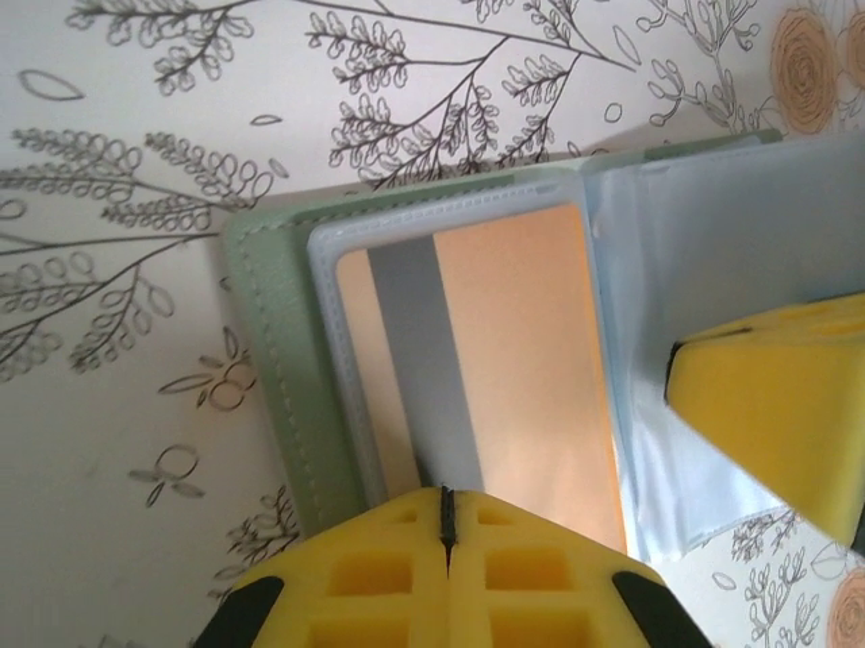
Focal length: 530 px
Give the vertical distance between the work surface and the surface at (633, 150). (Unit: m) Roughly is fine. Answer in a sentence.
Its height is 0.00 m.
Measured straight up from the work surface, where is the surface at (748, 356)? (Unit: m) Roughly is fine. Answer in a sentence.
It's 0.04 m up.
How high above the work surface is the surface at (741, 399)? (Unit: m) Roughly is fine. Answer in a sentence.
Its height is 0.03 m.
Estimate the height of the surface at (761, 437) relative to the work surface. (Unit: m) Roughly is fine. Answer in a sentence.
It's 0.04 m up.
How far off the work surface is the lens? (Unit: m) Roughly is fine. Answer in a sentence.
It's 0.09 m up.
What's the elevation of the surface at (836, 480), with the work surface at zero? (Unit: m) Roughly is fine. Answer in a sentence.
It's 0.05 m up.
